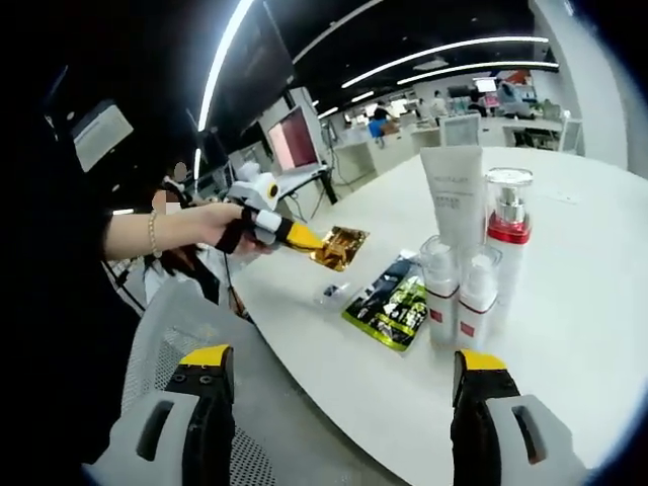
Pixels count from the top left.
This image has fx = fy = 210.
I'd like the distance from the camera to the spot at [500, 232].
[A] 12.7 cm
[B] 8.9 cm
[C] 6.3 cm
[A]
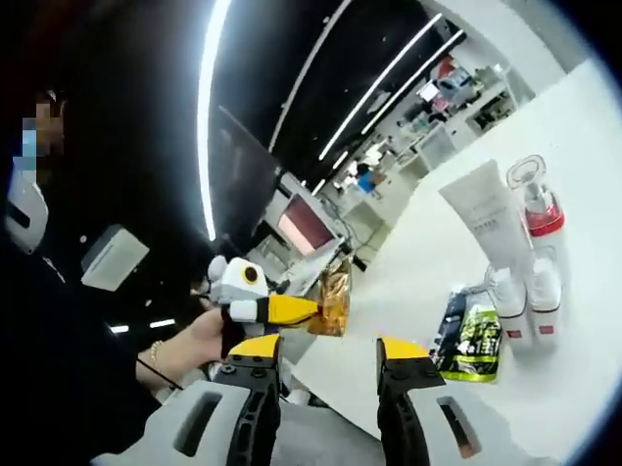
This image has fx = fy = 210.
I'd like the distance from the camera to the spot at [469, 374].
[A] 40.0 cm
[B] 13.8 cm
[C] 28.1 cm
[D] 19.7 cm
[B]
